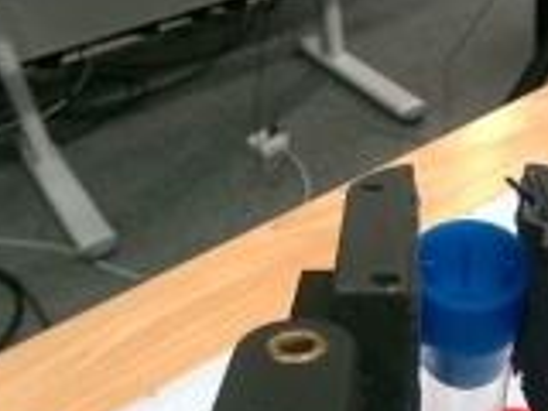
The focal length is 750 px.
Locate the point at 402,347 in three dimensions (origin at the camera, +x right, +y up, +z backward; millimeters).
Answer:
(13, -15, -75)

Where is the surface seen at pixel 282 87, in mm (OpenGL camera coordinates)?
(28, 297, -1897)

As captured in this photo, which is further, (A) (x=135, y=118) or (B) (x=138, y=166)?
(A) (x=135, y=118)

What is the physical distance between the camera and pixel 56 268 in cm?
147.1

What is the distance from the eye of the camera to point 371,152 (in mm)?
1610

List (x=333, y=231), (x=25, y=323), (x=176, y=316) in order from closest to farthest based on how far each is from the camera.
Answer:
(x=176, y=316), (x=333, y=231), (x=25, y=323)

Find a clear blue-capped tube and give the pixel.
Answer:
(470, 285)

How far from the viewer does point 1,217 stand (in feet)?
5.381

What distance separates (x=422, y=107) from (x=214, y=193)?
0.506 metres

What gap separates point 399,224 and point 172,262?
135.5 cm

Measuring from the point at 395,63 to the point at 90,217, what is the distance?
880 millimetres

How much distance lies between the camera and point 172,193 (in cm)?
160.4

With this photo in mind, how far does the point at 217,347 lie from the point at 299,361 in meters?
0.339

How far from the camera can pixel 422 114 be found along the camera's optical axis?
5.492 feet

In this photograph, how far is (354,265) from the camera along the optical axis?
8.0 centimetres

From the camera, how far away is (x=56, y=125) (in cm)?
189.9

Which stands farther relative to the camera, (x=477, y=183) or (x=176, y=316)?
(x=477, y=183)

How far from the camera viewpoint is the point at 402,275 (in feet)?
0.251
